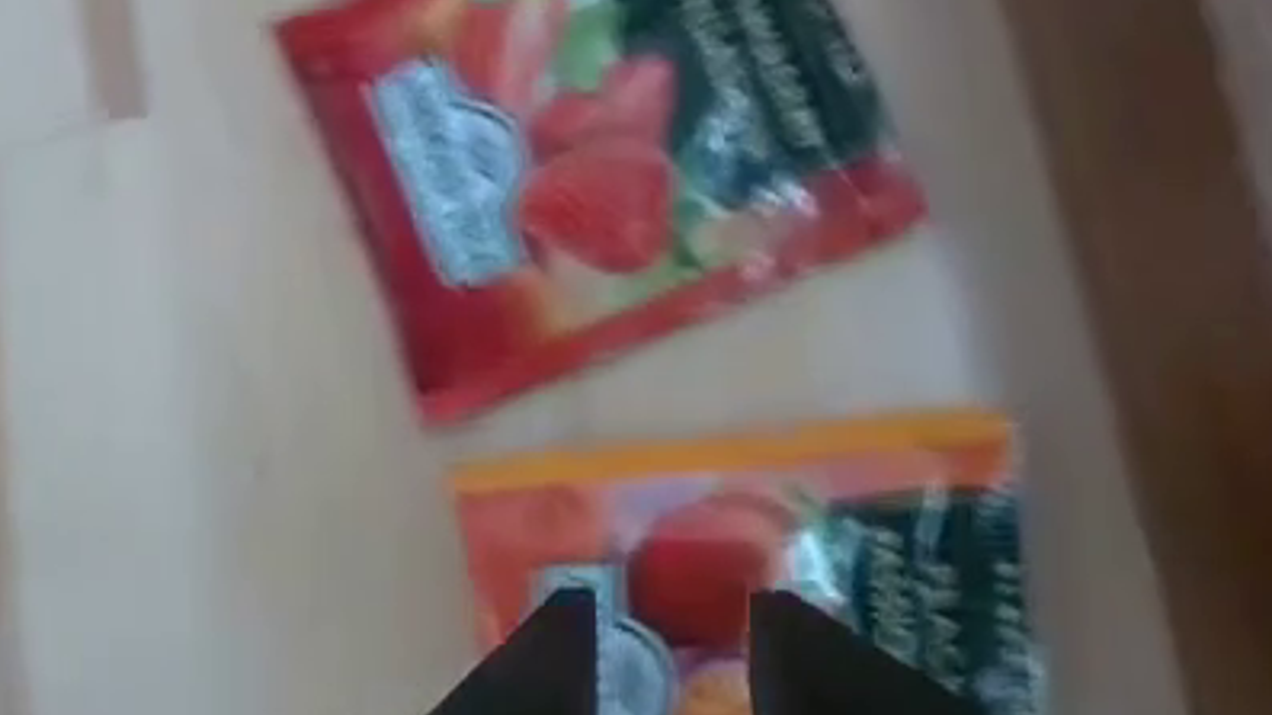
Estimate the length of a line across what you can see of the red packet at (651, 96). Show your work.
Actual size ≈ 7.3 cm
Endpoints: (360, 218), (839, 18)
Size in pixels = sqrt((839 - 360)^2 + (218 - 18)^2) = 519 px
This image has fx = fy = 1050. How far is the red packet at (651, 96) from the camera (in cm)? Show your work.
Depth = focal length * actual size / size in pixels = 1050 * 7.3 / 519 = 14.8 cm
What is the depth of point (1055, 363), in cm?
14.0
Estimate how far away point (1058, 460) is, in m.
0.139
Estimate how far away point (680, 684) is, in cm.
14.4
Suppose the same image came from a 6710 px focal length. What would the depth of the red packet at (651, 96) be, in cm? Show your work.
Depth = focal length * actual size / size in pixels = 6710 * 7.3 / 519 = 94.4 cm
